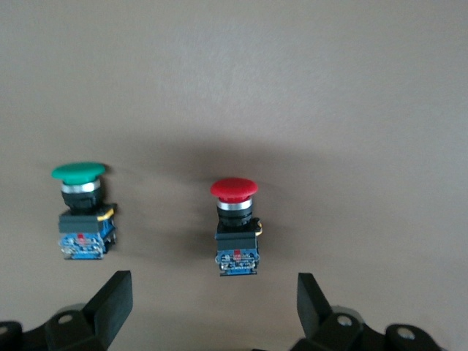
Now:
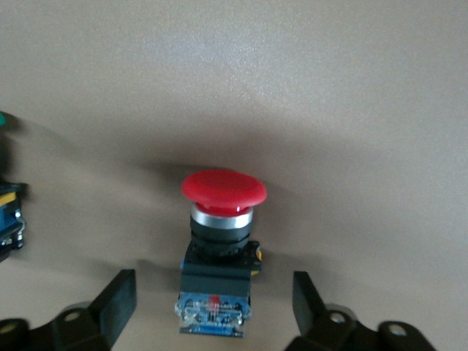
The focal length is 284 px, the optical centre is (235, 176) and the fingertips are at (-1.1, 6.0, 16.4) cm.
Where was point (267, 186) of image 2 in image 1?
[260, 184]
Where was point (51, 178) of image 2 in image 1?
[130, 197]
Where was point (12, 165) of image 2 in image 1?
[107, 193]
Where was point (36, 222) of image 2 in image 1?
[123, 226]
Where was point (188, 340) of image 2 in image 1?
[225, 280]
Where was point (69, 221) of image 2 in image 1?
[143, 222]
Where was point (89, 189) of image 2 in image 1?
[153, 201]
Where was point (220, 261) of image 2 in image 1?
[238, 229]
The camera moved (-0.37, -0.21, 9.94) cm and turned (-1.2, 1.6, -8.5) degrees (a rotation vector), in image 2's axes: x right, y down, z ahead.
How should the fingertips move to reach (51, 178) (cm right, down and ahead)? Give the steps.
Same point in image 1: (130, 197)
Lens distortion: small
With the camera's turn undone = (130, 197) rotated by (1.2, -1.6, 8.5) degrees = (119, 175)
Shift in x = 119 − 51 = 68 px
Pixels from centre = 119 − 235 = -116 px
Depth = (focal length × move right − pixels from centre × move ahead) ÷ shift = (284 × (-0.37) − (-116) × 9.94) ÷ 68 = (-105.08 − (-1153.04)) ÷ 68 = 1047.96 ÷ 68 = 15.4 cm
Right of the camera = (x − centre x) × depth ÷ focal length = (51 − 235) × 15.4 ÷ 284 = -10.0 cm
Down from the camera = (y − centre y) × depth ÷ focal length = (178 − 176) × 15.4 ÷ 284 = 0.1 cm
Offset = (right, down, depth) − fingertips = (-10.0, 0.1, 15.4) − (-1.1, 6.0, 16.4) = (-8.9, -5.9, -1.0) cm
Is that point where the fingertips would close? no
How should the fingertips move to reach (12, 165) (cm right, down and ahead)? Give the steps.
Same point in image 1: (107, 193)
Lens distortion: small
With the camera's turn undone = (107, 193) rotated by (1.2, -1.6, 8.5) degrees = (97, 167)
Shift in x = 97 − 12 = 85 px
Pixels from centre = 97 − 235 = -138 px
Depth = (focal length × move right − pixels from centre × move ahead) ÷ shift = (284 × (-0.37) − (-138) × 9.94) ÷ 85 = (-105.08 − (-1371.72)) ÷ 85 = 1266.64 ÷ 85 = 14.9 cm
Right of the camera ≈ -11.9 cm
Down from the camera ≈ -0.6 cm
Offset = (right, down, depth) − fingertips = (-11.9, -0.6, 14.9) − (-1.1, 6.0, 16.4) = (-10.8, -6.6, -1.5) cm
Is that point where the fingertips would close? no
